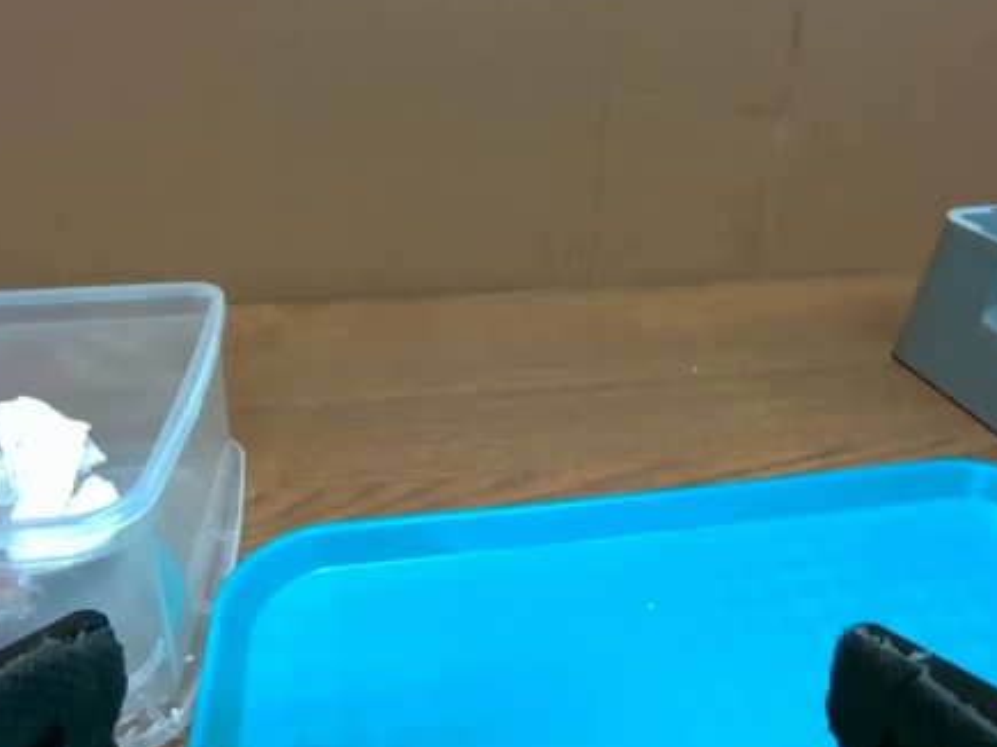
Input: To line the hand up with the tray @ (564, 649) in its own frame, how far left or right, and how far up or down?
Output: right by 3.5 centimetres, then down by 15.5 centimetres
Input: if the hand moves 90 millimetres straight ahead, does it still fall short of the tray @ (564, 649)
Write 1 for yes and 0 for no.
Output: 1
